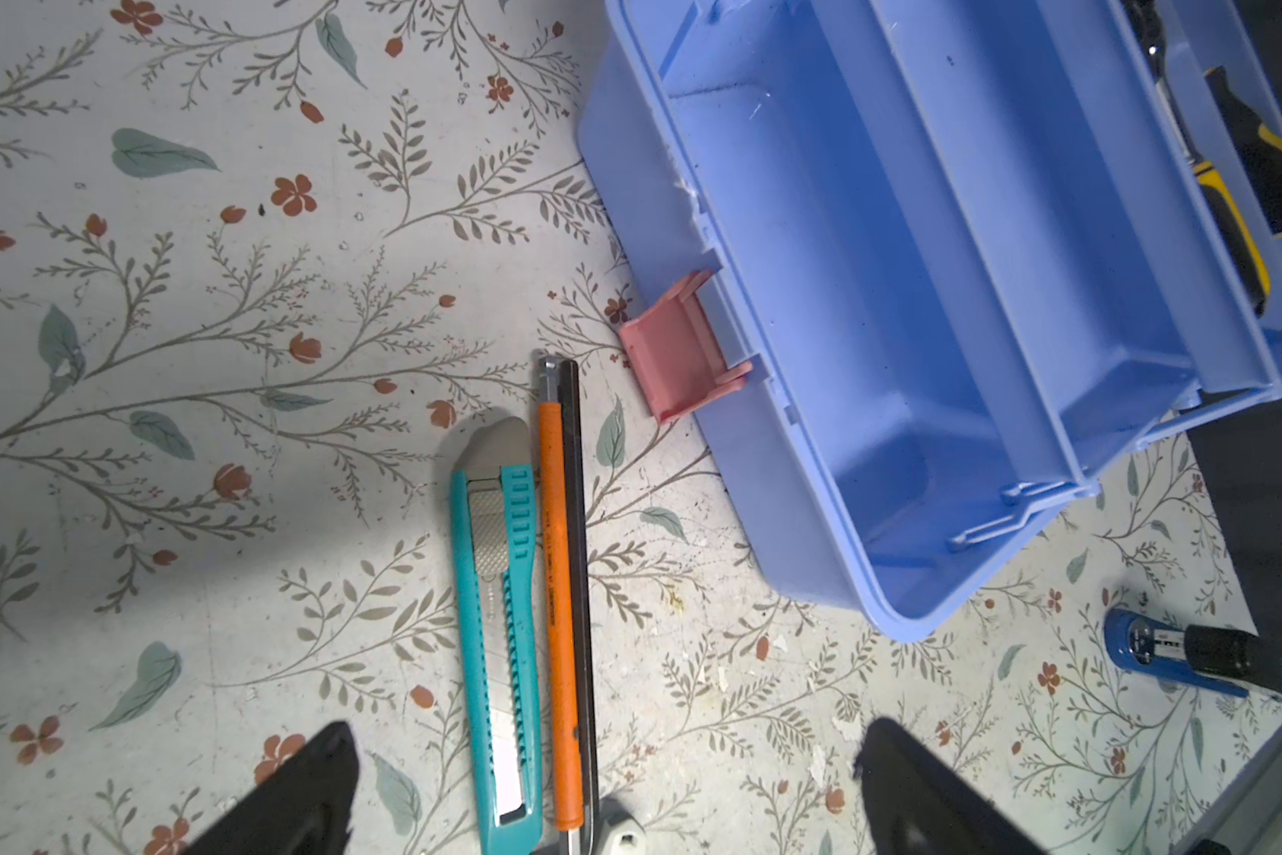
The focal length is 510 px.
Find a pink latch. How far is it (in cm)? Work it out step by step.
Pixel: (680, 356)
Edge pixels: (661, 296), (708, 402)
Size in the image = √((708 − 661)² + (402 − 296)²) = 116 px
Actual size ≈ 4.8 cm
Depth = focal length × actual size ÷ size in the image = 510 × 4.8 ÷ 116 = 21.1 cm
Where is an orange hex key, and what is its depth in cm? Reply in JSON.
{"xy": [559, 592], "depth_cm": 20.9}
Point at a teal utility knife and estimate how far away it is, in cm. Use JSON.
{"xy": [502, 632], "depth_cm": 20.5}
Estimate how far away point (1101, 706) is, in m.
0.334
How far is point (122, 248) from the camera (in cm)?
18.5
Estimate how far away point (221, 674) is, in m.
0.177
